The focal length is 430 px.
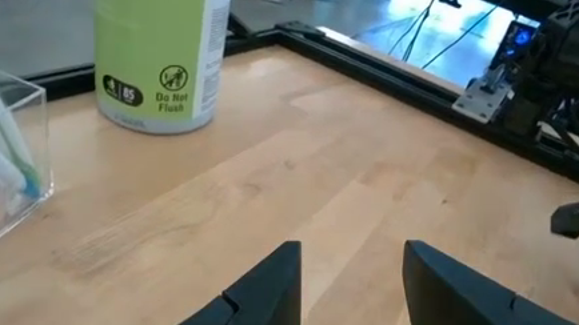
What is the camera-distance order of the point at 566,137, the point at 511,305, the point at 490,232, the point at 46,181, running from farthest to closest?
the point at 566,137, the point at 490,232, the point at 46,181, the point at 511,305

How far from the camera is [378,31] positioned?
3868mm

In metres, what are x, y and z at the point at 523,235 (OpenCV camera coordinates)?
(0.217, 0.067, 0.386)

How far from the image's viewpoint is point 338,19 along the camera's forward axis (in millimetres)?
3905

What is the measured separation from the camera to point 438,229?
36.5 cm

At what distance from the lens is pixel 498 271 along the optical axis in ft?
1.10

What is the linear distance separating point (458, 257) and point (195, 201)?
21.2 centimetres

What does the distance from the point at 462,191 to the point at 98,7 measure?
0.36 m

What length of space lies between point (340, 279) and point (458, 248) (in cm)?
11.9

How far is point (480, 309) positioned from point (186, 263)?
23.4 centimetres

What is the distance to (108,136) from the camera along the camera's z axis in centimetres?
37.2

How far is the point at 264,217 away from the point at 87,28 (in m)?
2.75

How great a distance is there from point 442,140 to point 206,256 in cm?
34.2

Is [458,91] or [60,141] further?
[458,91]

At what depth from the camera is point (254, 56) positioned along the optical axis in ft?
1.98

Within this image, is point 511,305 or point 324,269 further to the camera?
point 324,269

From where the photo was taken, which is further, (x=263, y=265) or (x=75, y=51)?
(x=75, y=51)

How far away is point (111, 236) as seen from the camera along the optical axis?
281mm

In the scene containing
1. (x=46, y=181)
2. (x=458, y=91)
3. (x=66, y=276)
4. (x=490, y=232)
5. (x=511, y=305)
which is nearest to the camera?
(x=511, y=305)

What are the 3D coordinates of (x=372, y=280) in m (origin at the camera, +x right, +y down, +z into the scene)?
(0.059, 0.083, 0.298)

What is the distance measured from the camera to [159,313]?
242mm

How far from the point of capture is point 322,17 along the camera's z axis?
3.83 meters

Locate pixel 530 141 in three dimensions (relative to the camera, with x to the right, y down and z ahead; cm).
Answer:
(30.3, -2.6, 53.0)
